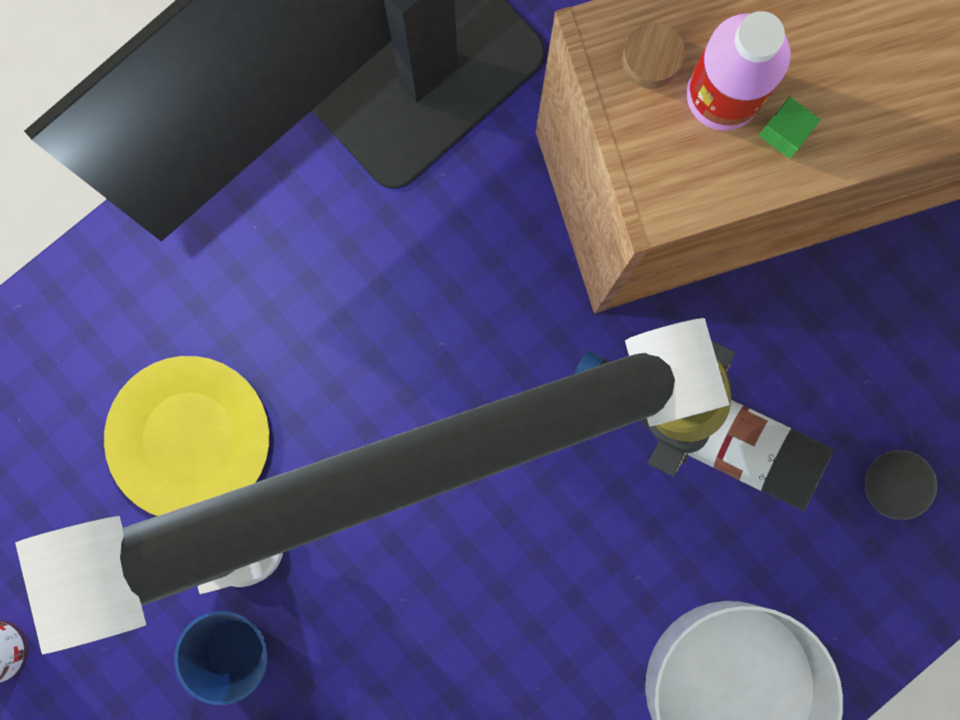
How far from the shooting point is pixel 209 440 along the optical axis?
1400mm

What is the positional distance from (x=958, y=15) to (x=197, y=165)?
2.000ft

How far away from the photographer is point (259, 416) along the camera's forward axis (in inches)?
54.78

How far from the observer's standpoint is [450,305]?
1416 mm

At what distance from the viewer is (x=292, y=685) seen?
4.536ft

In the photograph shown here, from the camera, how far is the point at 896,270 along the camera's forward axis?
1.420 meters

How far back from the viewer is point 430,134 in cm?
142.2

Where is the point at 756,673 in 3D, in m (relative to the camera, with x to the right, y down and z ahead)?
(0.268, 0.303, 1.380)

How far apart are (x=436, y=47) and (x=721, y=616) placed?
0.607 meters

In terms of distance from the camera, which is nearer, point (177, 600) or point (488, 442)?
point (488, 442)

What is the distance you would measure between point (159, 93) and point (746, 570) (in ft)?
2.426

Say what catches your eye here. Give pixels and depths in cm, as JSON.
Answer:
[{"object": "ball", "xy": [900, 484], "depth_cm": 133.6}, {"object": "plate", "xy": [185, 434], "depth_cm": 140.0}]

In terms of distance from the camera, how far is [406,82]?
4.541 feet

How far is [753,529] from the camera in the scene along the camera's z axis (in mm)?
1397

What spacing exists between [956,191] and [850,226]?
0.112 metres

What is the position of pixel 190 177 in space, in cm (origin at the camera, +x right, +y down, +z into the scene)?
(-24.1, -15.2, 118.8)

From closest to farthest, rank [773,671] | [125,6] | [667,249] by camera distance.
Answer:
[667,249], [773,671], [125,6]

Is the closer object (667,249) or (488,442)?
(488,442)
